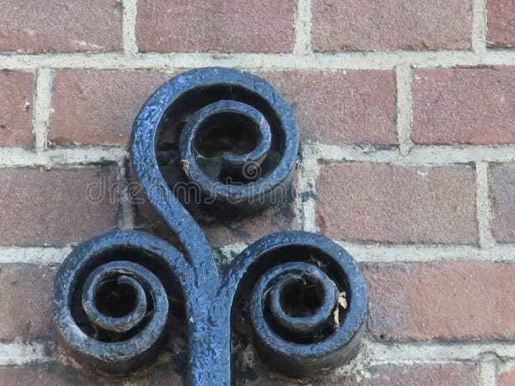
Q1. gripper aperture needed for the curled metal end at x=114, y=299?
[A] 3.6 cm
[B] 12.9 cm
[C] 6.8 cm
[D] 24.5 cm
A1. C

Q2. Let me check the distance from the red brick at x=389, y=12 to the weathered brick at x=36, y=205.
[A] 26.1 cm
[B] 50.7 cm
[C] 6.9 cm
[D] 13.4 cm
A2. A

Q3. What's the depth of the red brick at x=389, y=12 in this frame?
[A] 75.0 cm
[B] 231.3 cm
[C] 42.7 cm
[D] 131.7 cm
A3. A

